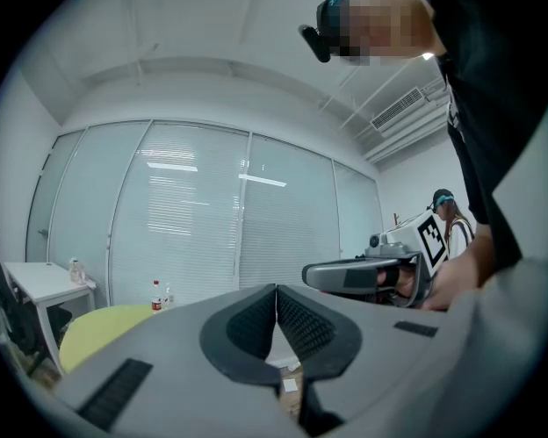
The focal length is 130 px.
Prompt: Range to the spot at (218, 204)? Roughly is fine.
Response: Somewhere near 104 centimetres.

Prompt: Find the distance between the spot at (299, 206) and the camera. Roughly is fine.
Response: The camera is 128 centimetres from the spot at (299, 206).

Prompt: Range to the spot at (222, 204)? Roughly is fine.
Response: The spot at (222, 204) sits about 105 centimetres away.

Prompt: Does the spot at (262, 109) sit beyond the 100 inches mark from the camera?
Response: no

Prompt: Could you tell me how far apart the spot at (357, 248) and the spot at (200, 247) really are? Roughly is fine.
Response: Straight line: 170 centimetres.

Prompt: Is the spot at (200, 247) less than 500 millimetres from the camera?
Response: no

